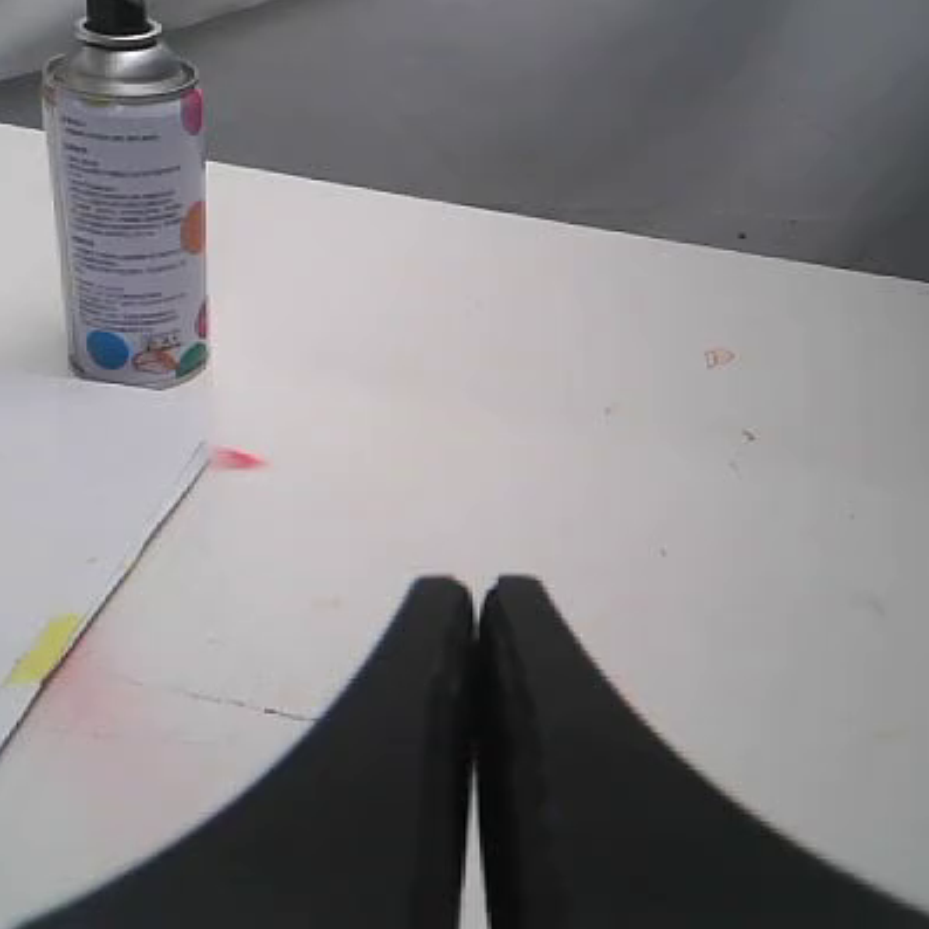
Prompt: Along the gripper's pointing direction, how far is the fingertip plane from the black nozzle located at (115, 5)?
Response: 356mm.

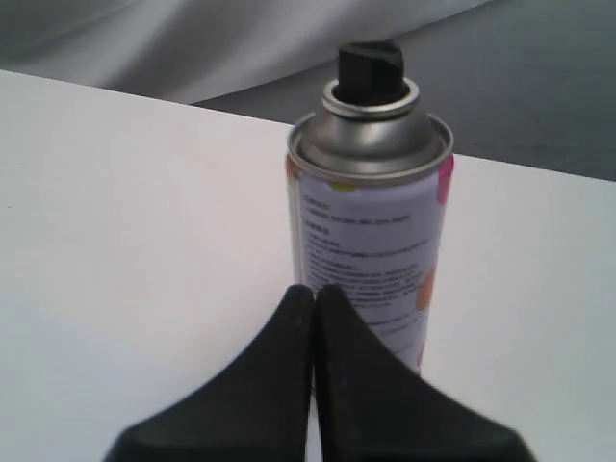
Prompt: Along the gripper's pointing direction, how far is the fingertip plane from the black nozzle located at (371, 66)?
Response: 49mm.

